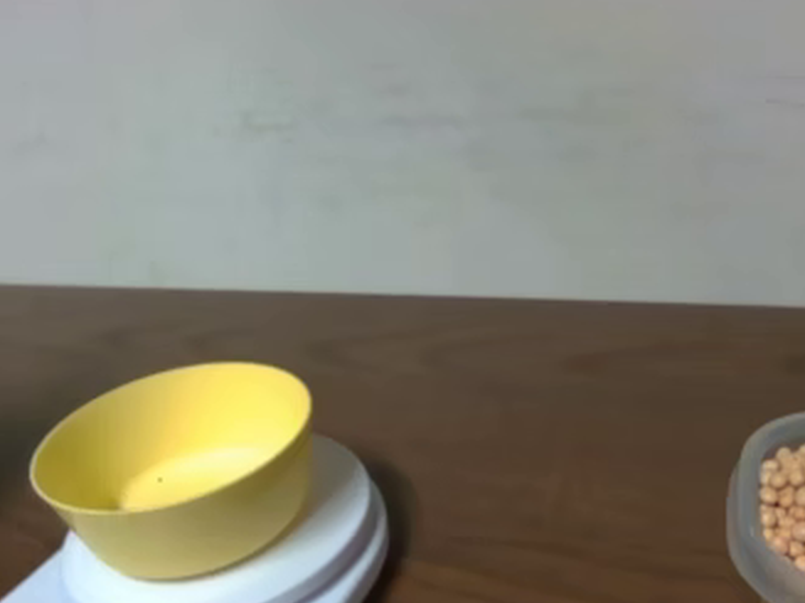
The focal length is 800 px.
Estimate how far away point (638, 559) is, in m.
0.359
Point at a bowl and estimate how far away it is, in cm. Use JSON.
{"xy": [168, 468], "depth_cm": 38.0}
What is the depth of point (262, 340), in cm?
62.2
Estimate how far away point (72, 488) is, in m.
0.338
